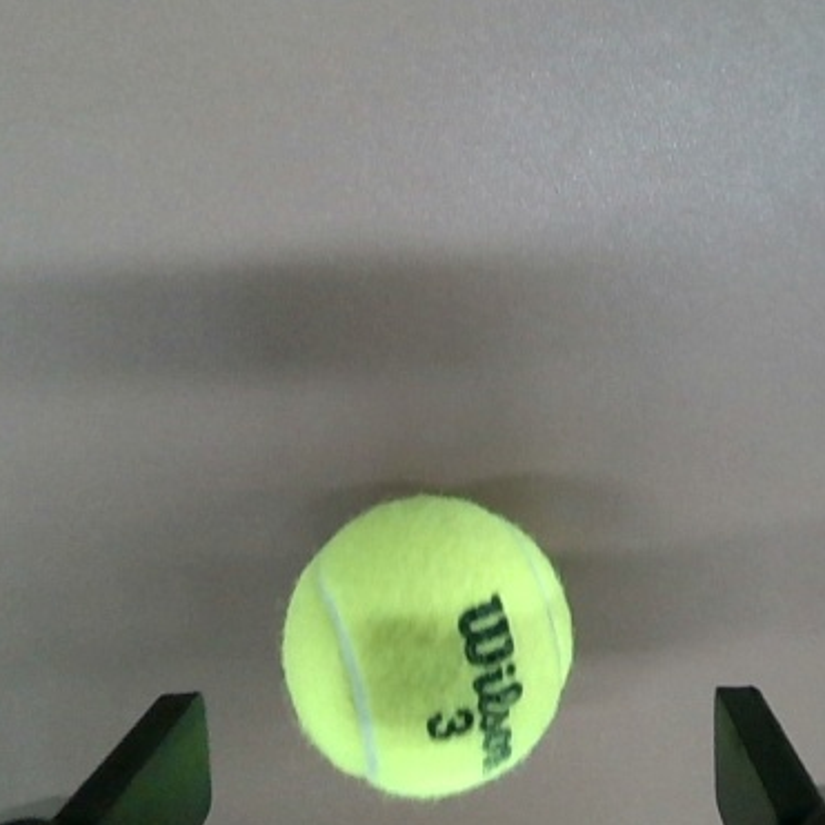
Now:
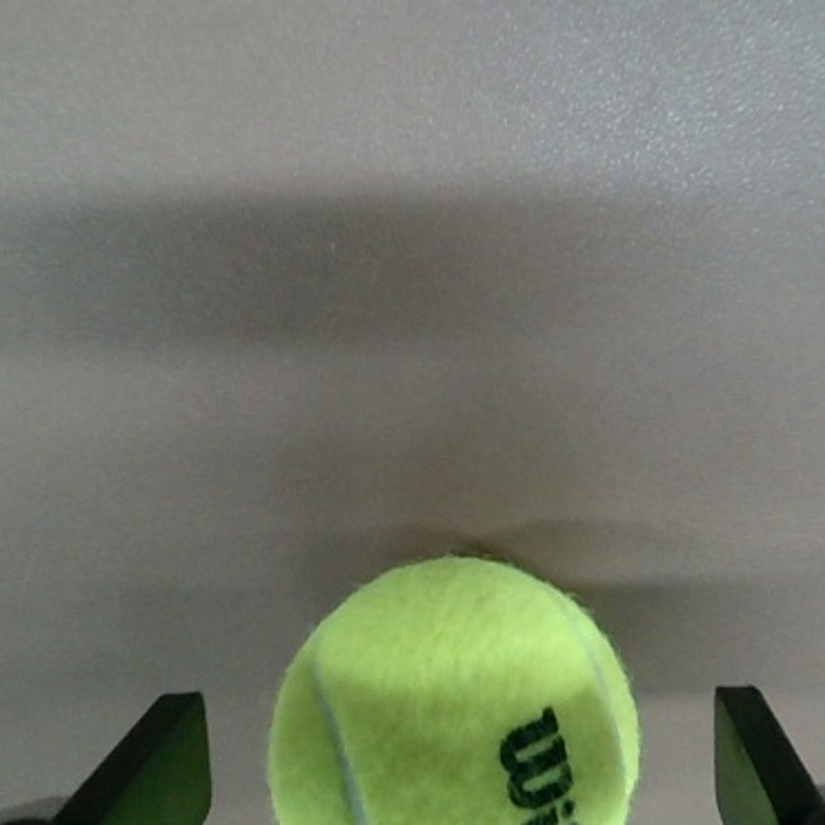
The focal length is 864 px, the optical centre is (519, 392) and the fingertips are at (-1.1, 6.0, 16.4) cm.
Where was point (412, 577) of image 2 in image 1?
[393, 508]
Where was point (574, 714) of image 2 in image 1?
[516, 600]
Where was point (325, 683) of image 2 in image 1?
[327, 579]
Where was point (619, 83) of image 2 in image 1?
[604, 152]
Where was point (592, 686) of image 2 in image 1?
[531, 581]
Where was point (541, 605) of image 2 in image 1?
[492, 525]
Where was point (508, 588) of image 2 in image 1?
[467, 513]
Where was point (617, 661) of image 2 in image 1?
[553, 571]
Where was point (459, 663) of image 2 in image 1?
[427, 562]
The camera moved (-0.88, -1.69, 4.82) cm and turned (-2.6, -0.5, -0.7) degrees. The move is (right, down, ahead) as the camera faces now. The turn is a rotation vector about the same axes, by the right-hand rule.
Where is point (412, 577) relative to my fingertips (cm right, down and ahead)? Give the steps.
In image 1: (393, 508)
Lens distortion: small
Corrected for the turn = (393, 508) rotated by (2.6, 0.5, 0.7) degrees = (400, 467)
Shift in y = 467 - 577 = -110 px
Pixels from centre = 467 - 392 = 75 px
Depth = (focal length * move down - pixels from centre * move ahead) / shift = (864 * (-1.69) - 75 * 4.82) / (-110) = (-1460.16 - 361.5) / (-110) = -1821.66 / (-110) = 16.6 cm
Right of the camera = (x - centre x) * depth / focal length = (412 - 519) * 16.6 / 864 = -2.1 cm
Down from the camera = (y - centre y) * depth / focal length = (577 - 392) * 16.6 / 864 = 3.6 cm
From the fingertips = (right, down, depth) - fingertips = (-2.1, 3.6, 16.6) - (-1.1, 6.0, 16.4) = (-1.0, -2.4, 0.2) cm
Between the fingers? no
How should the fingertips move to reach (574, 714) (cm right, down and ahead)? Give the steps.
In image 1: (516, 600)
Lens distortion: small
Corrected for the turn = (516, 600) rotated by (2.6, 0.5, 0.7) degrees = (521, 559)
Shift in y = 559 - 714 = -155 px
Pixels from centre = 559 - 392 = 167 px
Depth = (focal length * move down - pixels from centre * move ahead) / shift = (864 * (-1.69) - 167 * 4.82) / (-155) = (-1460.16 - 804.94) / (-155) = -2265.1 / (-155) = 14.6 cm
Right of the camera = (x - centre x) * depth / focal length = (574 - 519) * 14.6 / 864 = 0.9 cm
Down from the camera = (y - centre y) * depth / focal length = (714 - 392) * 14.6 / 864 = 5.4 cm
From the fingertips = (right, down, depth) - fingertips = (0.9, 5.4, 14.6) - (-1.1, 6.0, 16.4) = (2.0, -0.6, -1.8) cm
Between the fingers? maybe
